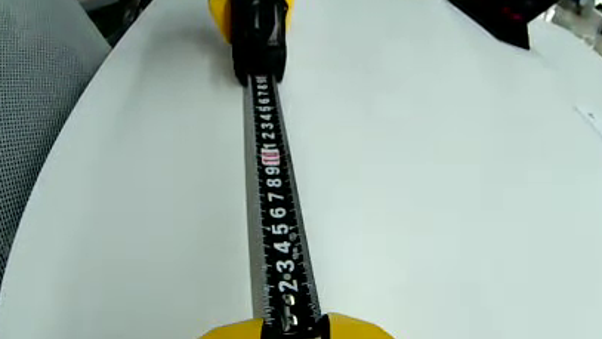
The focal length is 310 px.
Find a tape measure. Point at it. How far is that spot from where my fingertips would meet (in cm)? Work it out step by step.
Where the fingertips would meet: pixel (305, 303), depth: about 12.5 cm
Tape measure: pixel (286, 299), depth: about 12.4 cm
Ahead = object depth - fingertip depth = 12.4 - 12.5 = -0.1 cm
Right of the fingertips: about -0.8 cm
Down from the fingertips: about -0.3 cm
Distance = sqrt(ahead^2 + right^2 + down^2) = sqrt((-0.1)^2 + (-0.8)^2 + (-0.3)^2) = 0.9 cm
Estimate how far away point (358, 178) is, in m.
0.19
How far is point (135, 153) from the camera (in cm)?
20.0
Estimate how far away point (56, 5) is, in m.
0.26
